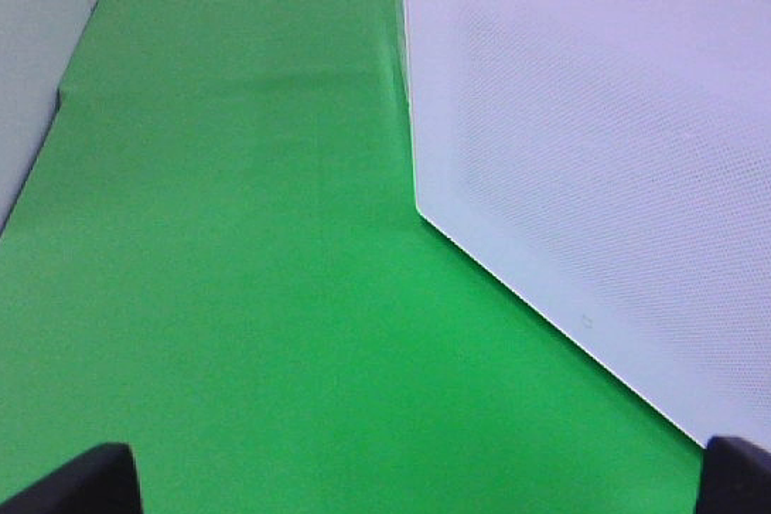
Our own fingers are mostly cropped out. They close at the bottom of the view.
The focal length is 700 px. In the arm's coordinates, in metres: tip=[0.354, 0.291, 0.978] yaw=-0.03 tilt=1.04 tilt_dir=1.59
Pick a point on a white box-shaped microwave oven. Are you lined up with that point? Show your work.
White box-shaped microwave oven: pixel (655, 166)
Where the gripper would land if lowered vertically: below the picture
Error right in the picture ~ 0.103 m
Error up in the picture ~ 0.205 m
Picture right, in the arm's axes = (cos(yaw), sin(yaw)) = (cos(-0.03), sin(-0.03)) = (1.000, -0.030)
Picture up, in the arm's axes = (-sin(yaw), cos(yaw)) = (0.030, 1.000)
Move = error right * picture right + error up * picture up = 0.103 * (1.000, -0.030) + 0.205 * (0.030, 1.000) = (0.109, 0.202) m
Goal = tip + move = (0.354, 0.291) + (0.109, 0.202) = (0.463, 0.493) m
Length of the move = sqrt(0.109**2 + 0.202**2) = 0.230 m
Lined up (within 0.02 m)? 0.230 >= 0.02, so no
